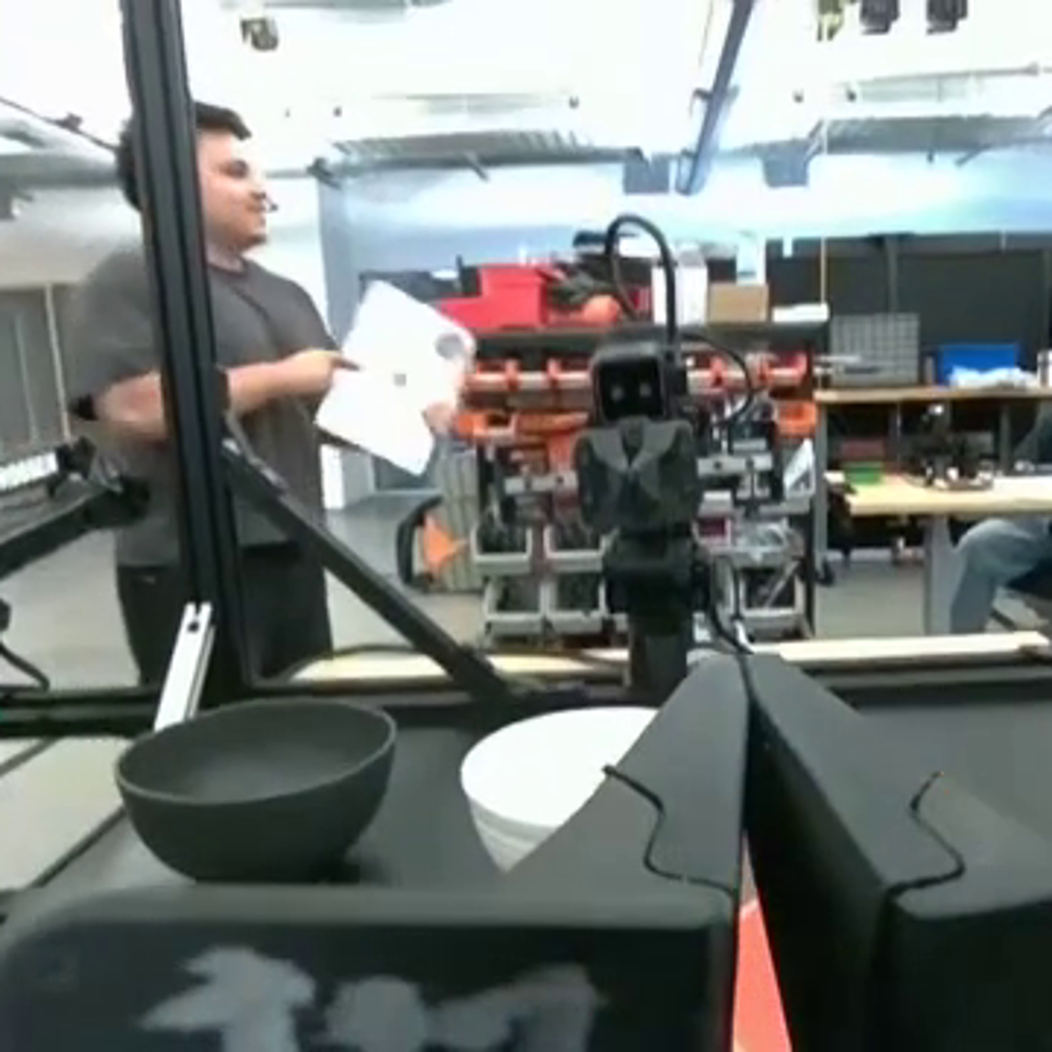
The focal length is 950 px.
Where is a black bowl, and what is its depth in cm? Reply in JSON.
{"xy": [246, 761], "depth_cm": 56.8}
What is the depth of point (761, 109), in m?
4.60
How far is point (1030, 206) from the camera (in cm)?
463.7
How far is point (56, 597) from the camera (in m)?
3.33
